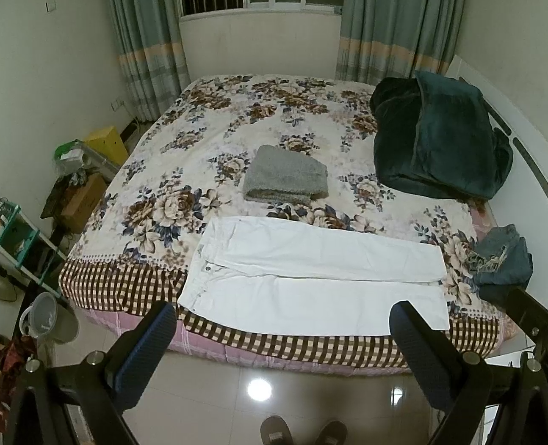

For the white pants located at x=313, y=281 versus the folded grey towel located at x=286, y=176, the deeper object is the folded grey towel.
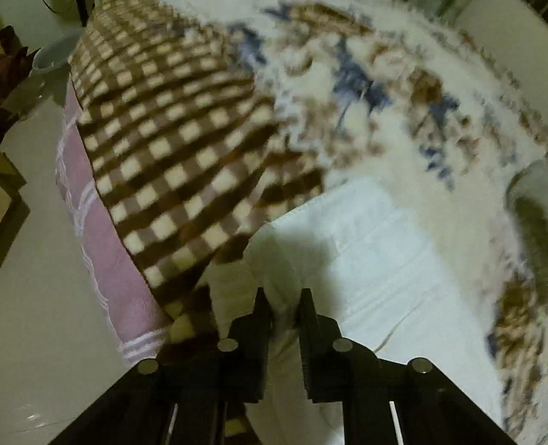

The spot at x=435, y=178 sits 26.4 cm from the camera.
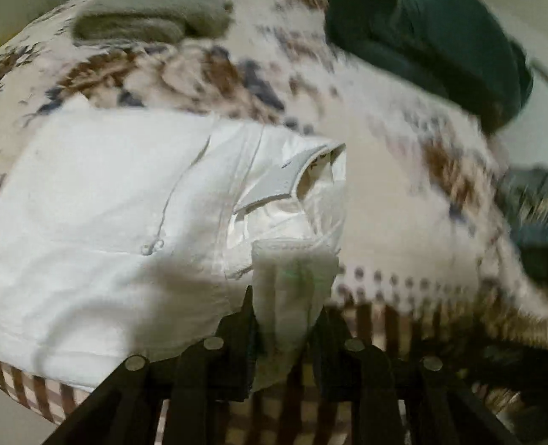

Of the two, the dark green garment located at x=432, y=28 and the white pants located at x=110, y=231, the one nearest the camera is the white pants.
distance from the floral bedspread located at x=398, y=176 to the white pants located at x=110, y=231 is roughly 30.5 cm
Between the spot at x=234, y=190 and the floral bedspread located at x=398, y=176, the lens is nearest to the spot at x=234, y=190.
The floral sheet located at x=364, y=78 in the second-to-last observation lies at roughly 29.2 cm from the camera.
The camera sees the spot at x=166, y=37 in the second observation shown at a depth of 24.9 cm.
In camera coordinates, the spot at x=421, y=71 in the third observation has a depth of 45.9 cm.
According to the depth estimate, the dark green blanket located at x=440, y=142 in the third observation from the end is 86.1 cm from the camera.
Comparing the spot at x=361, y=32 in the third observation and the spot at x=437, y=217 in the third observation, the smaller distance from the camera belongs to the spot at x=437, y=217 in the third observation.
